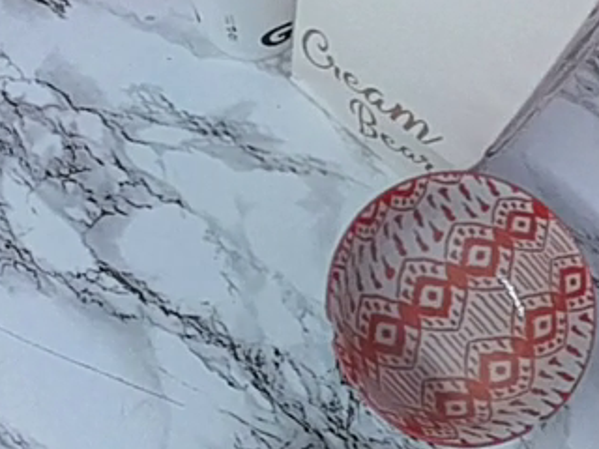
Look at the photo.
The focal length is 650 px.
Could you tell me how far apart pixel column 369, row 36 and pixel column 184, row 167 really are? [mm] A rough figure will do. Answer in JSON.
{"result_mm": 127}
From where this photo was taken, how far away is pixel column 103, row 307? [mm] A rough figure will do. Answer in JSON.
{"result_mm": 309}
Pixel column 15, row 397 — depth? [mm] A rough figure will do. Answer in JSON.
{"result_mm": 292}
how much further back is pixel column 184, row 167 compared to pixel column 369, row 36
[mm] A rough figure will do. Answer in JSON.
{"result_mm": 77}
